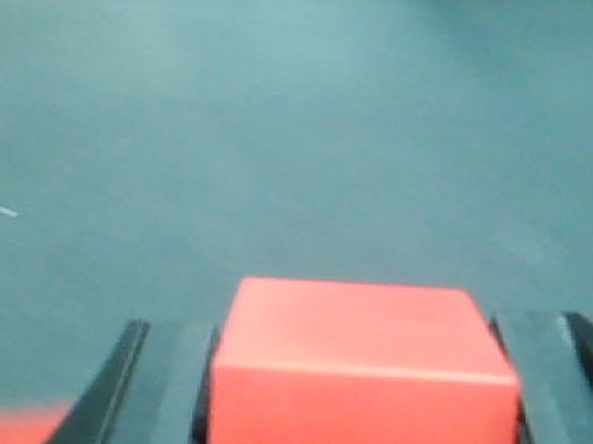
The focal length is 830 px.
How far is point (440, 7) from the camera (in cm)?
68.6
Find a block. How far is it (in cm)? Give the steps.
Position in the image: (364, 401)
Edges: (209, 427), (515, 437)
Size in pixels = √((515 − 209)² + (437 − 427)²) = 306 px
Physical size ≈ 3.2 cm
Distance = focal length × physical size ÷ size in pixels = 830 × 3.2 ÷ 306 = 8.7 cm
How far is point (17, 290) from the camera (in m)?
0.391
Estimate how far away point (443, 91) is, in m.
0.580
